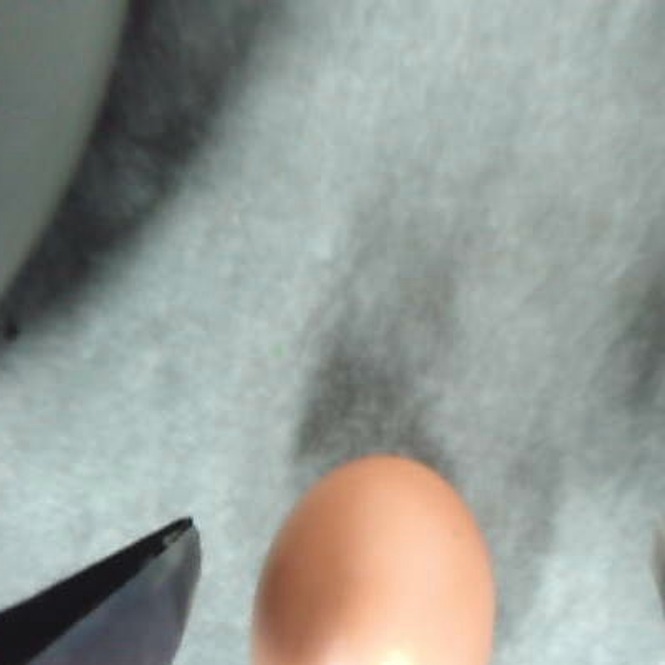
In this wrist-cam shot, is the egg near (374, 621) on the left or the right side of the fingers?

left

